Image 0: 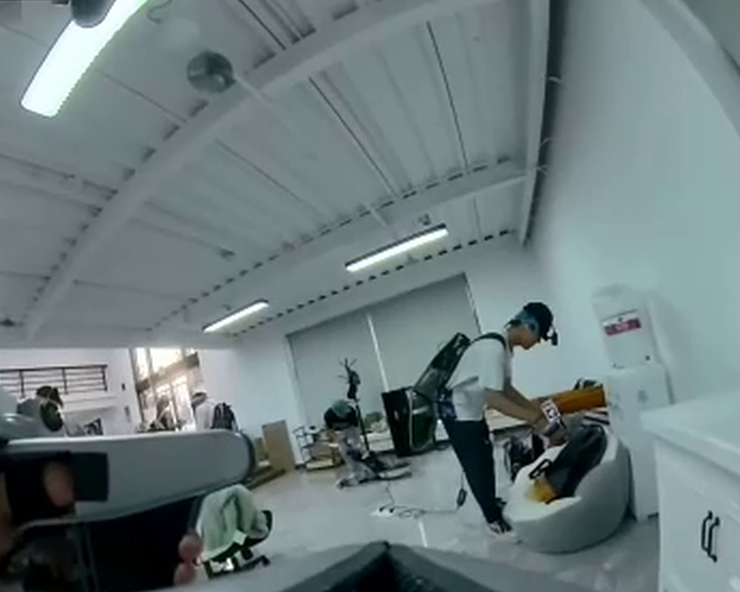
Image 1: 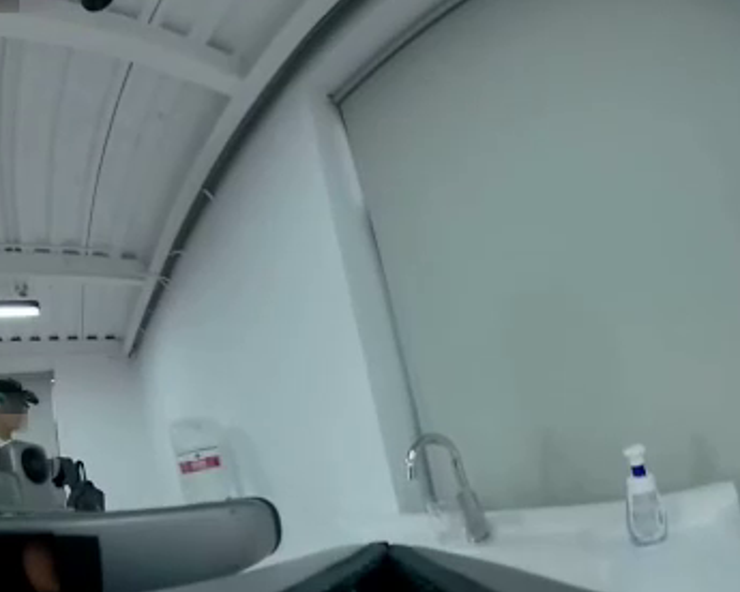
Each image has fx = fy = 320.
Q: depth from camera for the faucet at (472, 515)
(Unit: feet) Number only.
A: 1.7
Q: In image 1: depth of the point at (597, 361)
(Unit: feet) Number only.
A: 2.0
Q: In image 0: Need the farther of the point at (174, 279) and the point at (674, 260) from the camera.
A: point at (174, 279)
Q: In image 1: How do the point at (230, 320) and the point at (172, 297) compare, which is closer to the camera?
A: point at (230, 320)
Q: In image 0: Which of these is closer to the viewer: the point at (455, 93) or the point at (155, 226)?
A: point at (455, 93)
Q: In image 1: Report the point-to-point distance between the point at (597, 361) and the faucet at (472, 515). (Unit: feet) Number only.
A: 1.5
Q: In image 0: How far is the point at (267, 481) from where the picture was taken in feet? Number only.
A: 13.3
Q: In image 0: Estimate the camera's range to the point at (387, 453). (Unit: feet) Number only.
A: 12.8
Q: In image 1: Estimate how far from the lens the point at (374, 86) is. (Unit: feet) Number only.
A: 4.5
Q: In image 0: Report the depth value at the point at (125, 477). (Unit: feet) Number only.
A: 0.3
